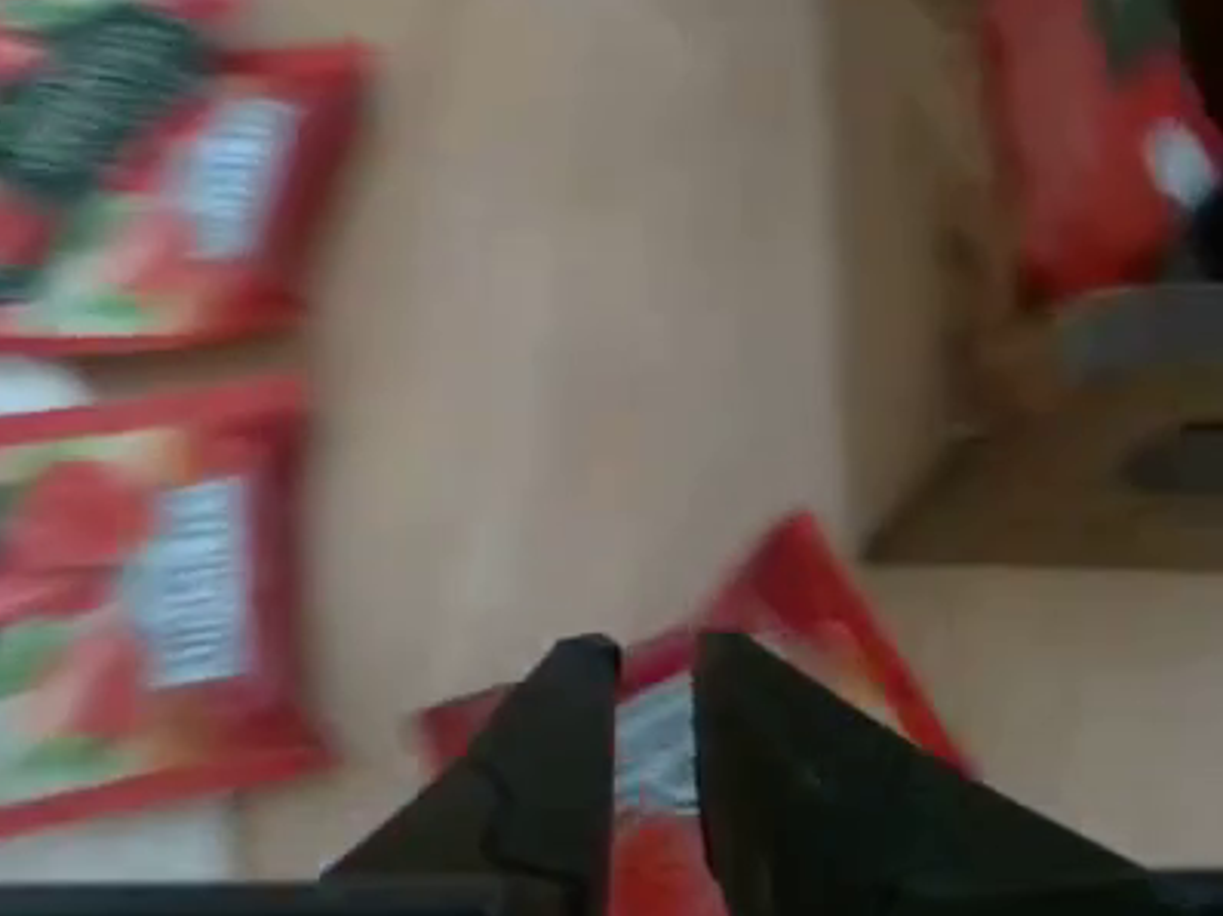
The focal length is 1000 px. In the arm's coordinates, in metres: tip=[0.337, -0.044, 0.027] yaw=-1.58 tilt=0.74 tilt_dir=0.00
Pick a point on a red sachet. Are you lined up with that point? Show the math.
Red sachet: at (803, 613)
Spot straight below the gripper: (629, 695)
Offset right in the picture ≈ 0.024 m
Offset up in the picture ≈ 0.010 m
Picture right, in the arm's axes = (cos(yaw), sin(yaw)) = (cos(-1.58), sin(-1.58)) = (-0.009, -1.000)
Picture up, in the arm's axes = (-sin(yaw), cos(yaw)) = (1.000, -0.009)
Move = offset right × picture right + offset up × picture up = 0.024 × (-0.009, -1.000) + 0.010 × (1.000, -0.009) = (0.010, -0.024) m
Goal = tip + move = (0.337, -0.044) + (0.010, -0.024) = (0.347, -0.068) m
Distance to move = √(0.010² + (-0.024)²) = 0.026 m
Lined up (within 0.02 m)? 0.026 ≥ 0.02, so no
